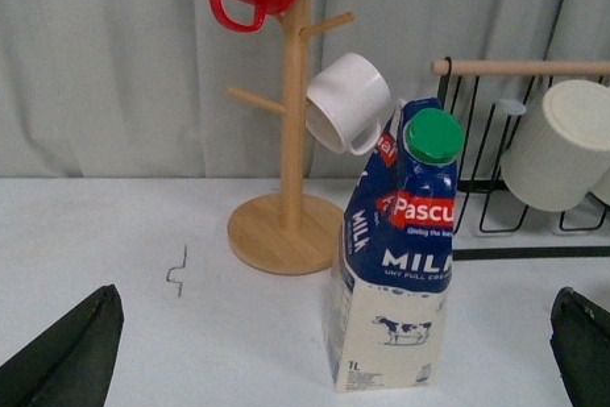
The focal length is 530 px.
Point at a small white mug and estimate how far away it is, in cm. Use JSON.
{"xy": [571, 138], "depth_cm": 41.4}
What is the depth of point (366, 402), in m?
0.38
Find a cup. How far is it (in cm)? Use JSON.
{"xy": [348, 96], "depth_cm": 46.4}
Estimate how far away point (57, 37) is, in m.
0.50
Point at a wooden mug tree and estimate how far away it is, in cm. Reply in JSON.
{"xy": [283, 232], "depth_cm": 52.1}
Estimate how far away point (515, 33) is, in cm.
52.8
